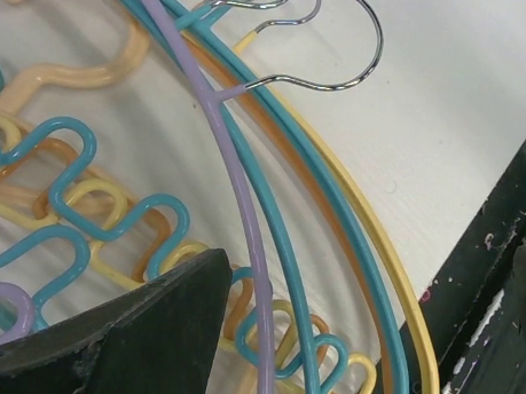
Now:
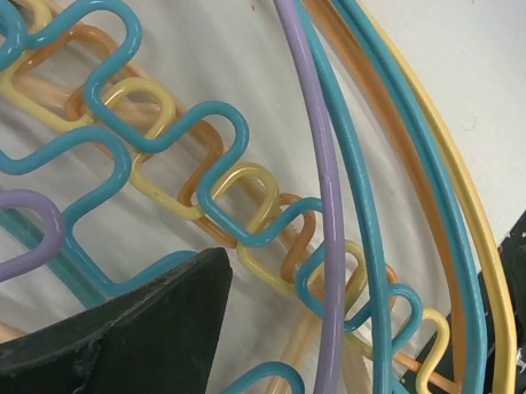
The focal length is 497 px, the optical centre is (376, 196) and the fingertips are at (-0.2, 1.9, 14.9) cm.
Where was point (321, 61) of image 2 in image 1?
[247, 156]
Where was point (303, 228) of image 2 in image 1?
[242, 291]
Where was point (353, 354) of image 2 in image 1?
out of view
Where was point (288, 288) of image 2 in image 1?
[230, 344]
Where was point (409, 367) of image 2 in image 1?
out of view
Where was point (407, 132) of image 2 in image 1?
[328, 200]
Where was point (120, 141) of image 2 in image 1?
[80, 234]
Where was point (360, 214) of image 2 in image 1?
[286, 272]
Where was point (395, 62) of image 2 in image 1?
[314, 145]
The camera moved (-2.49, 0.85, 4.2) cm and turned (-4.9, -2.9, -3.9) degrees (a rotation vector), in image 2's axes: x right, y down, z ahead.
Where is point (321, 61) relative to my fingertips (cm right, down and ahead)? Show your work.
Same point in image 1: (247, 156)
Lens distortion: small
Corrected for the turn = (247, 156) rotated by (4.9, 2.9, 3.9) degrees = (277, 106)
Shift in y = 106 − 61 = 45 px
Pixels from centre = 106 − 196 = -90 px
Depth = (focal length × move down − pixels from centre × move ahead) ÷ shift = (497 × 0.85 − (-90) × 4.2) ÷ 45 = (422.45 − (-378)) ÷ 45 = 800.45 ÷ 45 = 17.8 cm
Right of the camera = (x − centre x) × depth ÷ focal length = (321 − 376) × 17.8 ÷ 497 = -2.0 cm
Down from the camera = (y − centre y) × depth ÷ focal length = (61 − 196) × 17.8 ÷ 497 = -4.8 cm
From the fingertips = (right, down, depth) − fingertips = (-2.0, -4.8, 17.8) − (-0.2, 1.9, 14.9) = (-1.8, -6.7, 2.9) cm
Between the fingers? no
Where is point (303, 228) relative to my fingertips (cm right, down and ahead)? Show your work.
Same point in image 1: (242, 291)
Lens distortion: small
Corrected for the turn = (242, 291) rotated by (4.9, 2.9, 3.9) degrees = (265, 238)
Shift in x = 265 − 303 = -38 px
Pixels from centre = 265 − 376 = -111 px
Depth = (focal length × move right − pixels from centre × move ahead) ÷ shift = (497 × (-2.49) − (-111) × 4.2) ÷ (-38) = (-1237.53 − (-466.2)) ÷ (-38) = -771.33 ÷ (-38) = 20.3 cm
Right of the camera = (x − centre x) × depth ÷ focal length = (303 − 376) × 20.3 ÷ 497 = -3.0 cm
Down from the camera = (y − centre y) × depth ÷ focal length = (228 − 196) × 20.3 ÷ 497 = 1.3 cm
From the fingertips = (right, down, depth) − fingertips = (-3.0, 1.3, 20.3) − (-0.2, 1.9, 14.9) = (-2.8, -0.6, 5.4) cm
Between the fingers? no
